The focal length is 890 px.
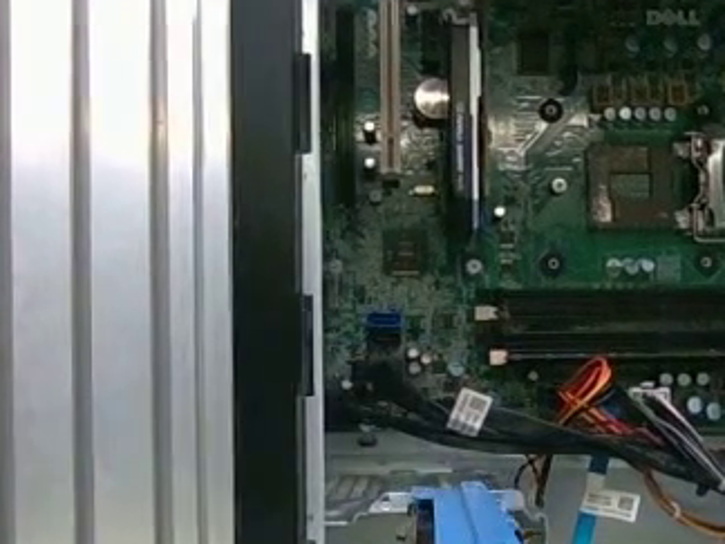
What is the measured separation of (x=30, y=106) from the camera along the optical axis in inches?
18.44

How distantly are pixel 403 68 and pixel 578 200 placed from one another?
0.106 meters

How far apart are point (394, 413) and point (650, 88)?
0.205 meters

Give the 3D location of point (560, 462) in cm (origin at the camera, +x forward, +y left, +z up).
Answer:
(43.0, -9.9, -9.4)

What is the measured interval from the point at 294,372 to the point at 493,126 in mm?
213

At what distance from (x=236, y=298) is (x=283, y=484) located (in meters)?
0.058

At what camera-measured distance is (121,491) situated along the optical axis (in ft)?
1.458

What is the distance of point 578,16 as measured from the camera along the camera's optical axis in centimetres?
44.3

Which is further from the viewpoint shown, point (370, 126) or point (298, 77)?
point (370, 126)

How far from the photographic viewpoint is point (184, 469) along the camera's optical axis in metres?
0.444

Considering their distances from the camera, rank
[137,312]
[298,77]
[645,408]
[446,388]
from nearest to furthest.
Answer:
[298,77] < [645,408] < [446,388] < [137,312]

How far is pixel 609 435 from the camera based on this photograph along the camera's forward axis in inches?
14.11

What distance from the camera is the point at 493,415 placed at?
349mm

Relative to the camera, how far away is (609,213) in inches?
16.92

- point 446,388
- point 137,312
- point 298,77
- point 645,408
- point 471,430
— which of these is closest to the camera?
point 298,77

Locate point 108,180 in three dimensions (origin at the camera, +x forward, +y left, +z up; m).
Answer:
(0.462, 0.127, 0.045)

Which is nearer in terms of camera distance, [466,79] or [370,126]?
[466,79]

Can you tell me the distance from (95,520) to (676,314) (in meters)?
0.304

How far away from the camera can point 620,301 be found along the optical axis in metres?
0.417

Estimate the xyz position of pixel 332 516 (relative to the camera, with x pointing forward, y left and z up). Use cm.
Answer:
(29.6, 1.0, -8.3)

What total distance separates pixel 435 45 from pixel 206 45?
11.9 cm

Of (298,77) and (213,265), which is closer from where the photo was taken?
(298,77)

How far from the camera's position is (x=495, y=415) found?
0.350m
